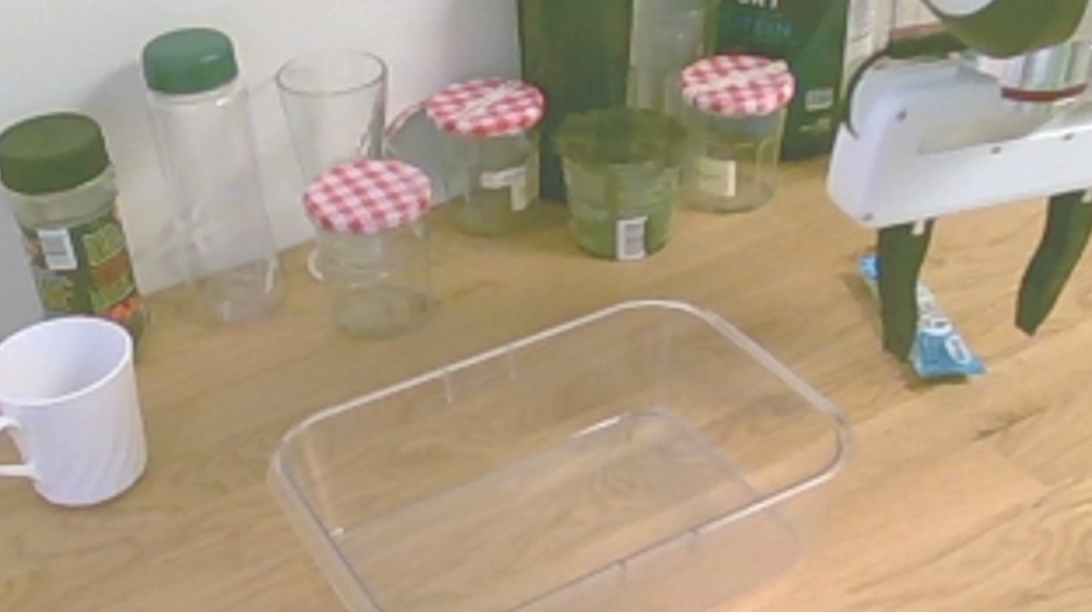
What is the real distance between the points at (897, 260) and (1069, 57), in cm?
13.7
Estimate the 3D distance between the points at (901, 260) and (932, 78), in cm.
10.4
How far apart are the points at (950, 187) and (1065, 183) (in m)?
0.073
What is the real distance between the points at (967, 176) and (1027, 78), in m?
0.062
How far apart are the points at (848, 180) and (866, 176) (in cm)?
1.0
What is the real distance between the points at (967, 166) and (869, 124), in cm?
6.7
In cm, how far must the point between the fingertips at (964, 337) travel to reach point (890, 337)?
5.0
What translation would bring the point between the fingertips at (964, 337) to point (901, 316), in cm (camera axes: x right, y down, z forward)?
-4.9, -1.0, -3.7
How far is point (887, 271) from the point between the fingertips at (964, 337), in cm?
7.8
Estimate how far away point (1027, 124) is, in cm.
71.0
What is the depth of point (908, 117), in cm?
68.2
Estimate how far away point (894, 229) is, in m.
0.733
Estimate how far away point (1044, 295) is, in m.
0.788
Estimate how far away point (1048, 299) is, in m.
0.791
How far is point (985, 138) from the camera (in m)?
0.707
